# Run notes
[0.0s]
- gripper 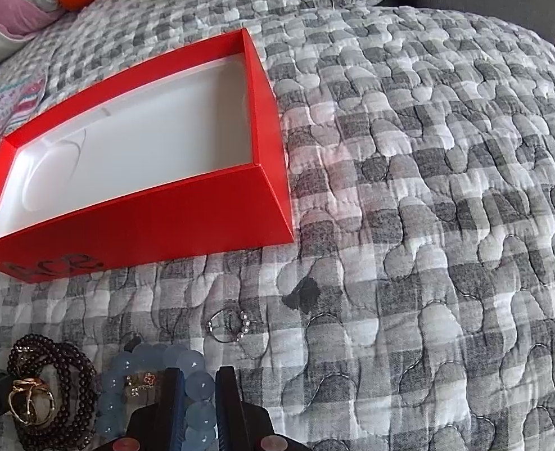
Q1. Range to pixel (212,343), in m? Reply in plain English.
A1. Pixel (212,343) sits about 0.145 metres away.

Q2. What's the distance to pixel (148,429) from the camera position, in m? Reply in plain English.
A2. That's 0.074 metres.

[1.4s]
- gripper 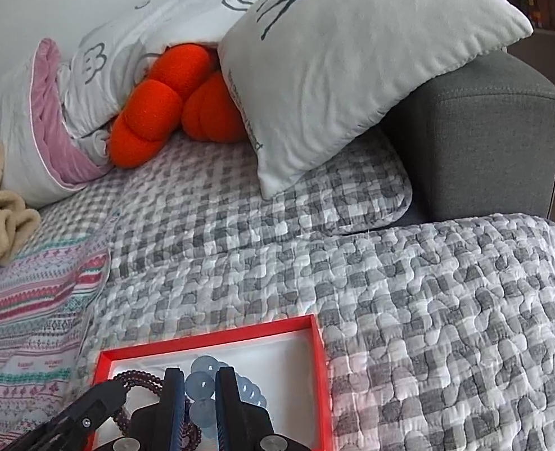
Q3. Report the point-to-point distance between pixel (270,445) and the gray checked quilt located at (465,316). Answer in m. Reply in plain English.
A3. 0.239 metres

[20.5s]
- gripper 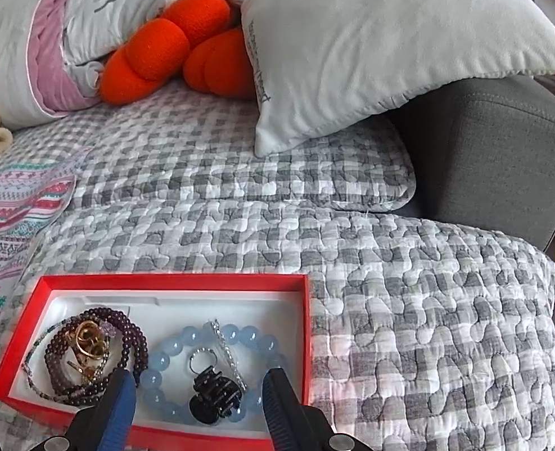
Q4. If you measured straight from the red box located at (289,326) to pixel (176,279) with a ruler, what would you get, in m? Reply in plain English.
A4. 0.072 metres or so.

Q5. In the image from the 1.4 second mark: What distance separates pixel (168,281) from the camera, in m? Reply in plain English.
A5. 0.386 metres, roughly.

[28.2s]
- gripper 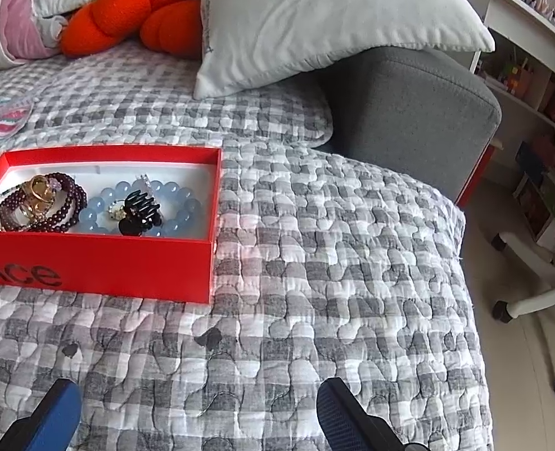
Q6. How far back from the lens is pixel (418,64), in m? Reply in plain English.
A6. Around 0.344 metres.

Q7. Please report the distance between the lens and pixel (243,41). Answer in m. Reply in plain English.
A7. Pixel (243,41) sits about 0.403 metres away.

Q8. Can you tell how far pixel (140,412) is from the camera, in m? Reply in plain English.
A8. I'd estimate 0.155 metres.

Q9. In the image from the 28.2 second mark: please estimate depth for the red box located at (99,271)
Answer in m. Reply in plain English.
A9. Depth: 0.188 metres.

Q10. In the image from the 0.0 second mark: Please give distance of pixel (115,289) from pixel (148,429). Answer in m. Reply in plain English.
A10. About 0.114 metres, straight-line.

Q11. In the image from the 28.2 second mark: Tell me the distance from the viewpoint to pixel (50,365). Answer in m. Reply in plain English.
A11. It's 0.161 metres away.

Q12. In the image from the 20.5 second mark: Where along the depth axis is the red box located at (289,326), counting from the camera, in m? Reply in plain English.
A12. About 0.184 metres from the camera.

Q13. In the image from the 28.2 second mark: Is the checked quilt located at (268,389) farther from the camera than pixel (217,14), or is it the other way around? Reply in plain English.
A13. That's pixel (217,14).

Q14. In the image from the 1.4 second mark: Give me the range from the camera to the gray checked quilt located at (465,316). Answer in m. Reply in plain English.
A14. I'd say 0.249 metres.

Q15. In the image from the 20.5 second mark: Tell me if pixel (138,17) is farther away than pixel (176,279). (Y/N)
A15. Y

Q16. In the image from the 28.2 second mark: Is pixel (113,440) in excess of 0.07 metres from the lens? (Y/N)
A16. Y

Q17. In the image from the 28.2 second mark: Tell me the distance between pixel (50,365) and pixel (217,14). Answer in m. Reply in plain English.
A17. Roughly 0.468 metres in a straight line.

